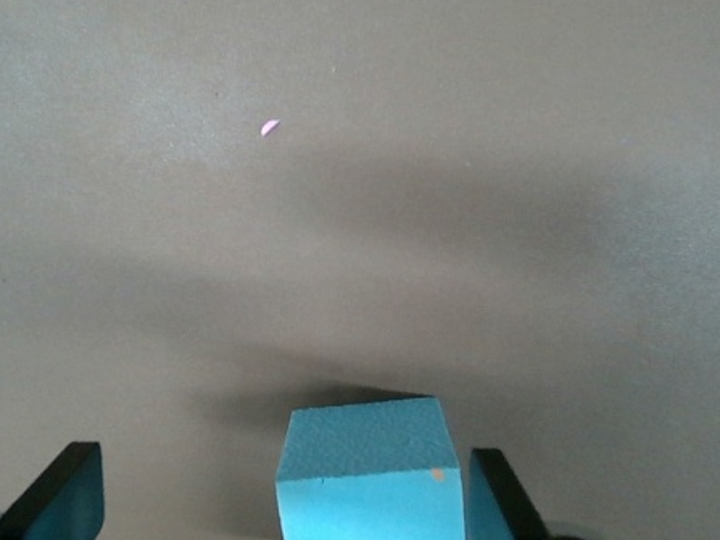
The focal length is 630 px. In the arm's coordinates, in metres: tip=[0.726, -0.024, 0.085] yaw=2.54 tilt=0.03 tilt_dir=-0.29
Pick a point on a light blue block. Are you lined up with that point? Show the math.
Light blue block: at (369, 471)
Going straight down, the gripper lands at: (307, 376)
Gap right in the picture ≈ 0.023 m
Gap up in the picture ≈ -0.014 m
Picture right, in the arm's axes = (cos(yaw), sin(yaw)) = (cos(2.54), sin(2.54)) = (-0.824, 0.566)
Picture up, in the arm's axes = (-sin(yaw), cos(yaw)) = (-0.566, -0.824)
Move = gap right × picture right + gap up × picture up = 0.023 × (-0.824, 0.566) + (-0.014) × (-0.566, -0.824) = (-0.011, 0.025) m
Goal = tip + move = (0.726, -0.024) + (-0.011, 0.025) = (0.715, 0.001) m
Length of the move = √((-0.011)² + 0.025²) = 0.027 m
Lined up (within 0.02 m)? 0.027 ≥ 0.02, so no
